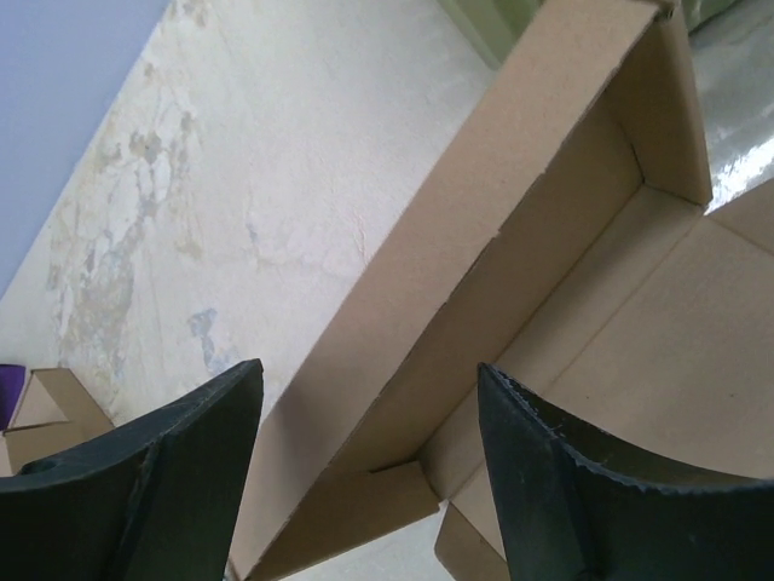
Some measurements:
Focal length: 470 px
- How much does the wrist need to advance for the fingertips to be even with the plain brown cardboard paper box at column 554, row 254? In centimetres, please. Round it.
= 7
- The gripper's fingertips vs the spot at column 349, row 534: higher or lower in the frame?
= higher
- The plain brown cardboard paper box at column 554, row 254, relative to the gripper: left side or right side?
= right
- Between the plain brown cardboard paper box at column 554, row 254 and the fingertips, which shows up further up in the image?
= the plain brown cardboard paper box at column 554, row 254
